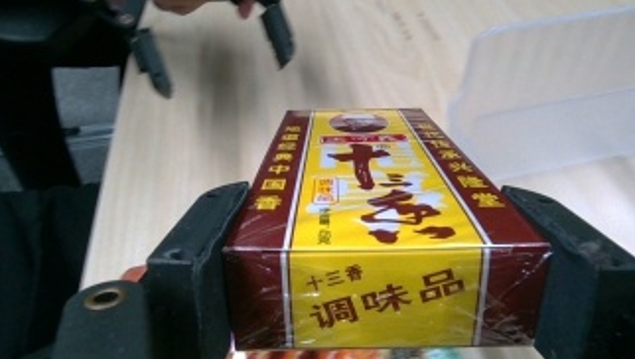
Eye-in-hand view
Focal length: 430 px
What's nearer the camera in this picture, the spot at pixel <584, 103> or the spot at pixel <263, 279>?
The spot at pixel <263, 279>.
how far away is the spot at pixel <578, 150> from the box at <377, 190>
24.4 cm.
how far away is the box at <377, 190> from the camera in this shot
9.8 cm.
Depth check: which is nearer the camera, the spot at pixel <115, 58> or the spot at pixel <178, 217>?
The spot at pixel <178, 217>.
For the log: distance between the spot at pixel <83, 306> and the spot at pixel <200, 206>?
2.9 cm.
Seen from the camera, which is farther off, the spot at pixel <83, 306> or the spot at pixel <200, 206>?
The spot at pixel <200, 206>.
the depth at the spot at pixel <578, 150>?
27.9 cm.
